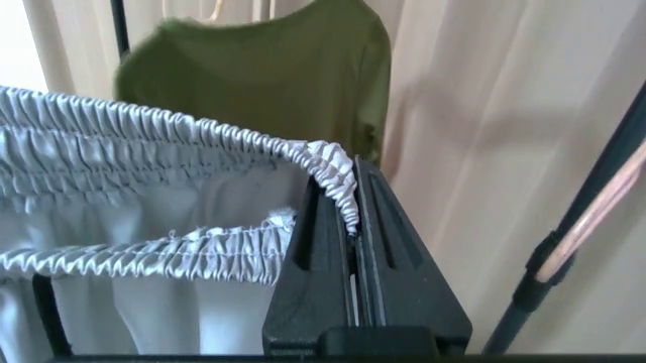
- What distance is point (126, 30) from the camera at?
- 74.0 cm
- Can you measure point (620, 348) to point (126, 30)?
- 123.2 cm
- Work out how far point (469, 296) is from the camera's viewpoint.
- 71.8 cm
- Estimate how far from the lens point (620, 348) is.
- 63.2 cm
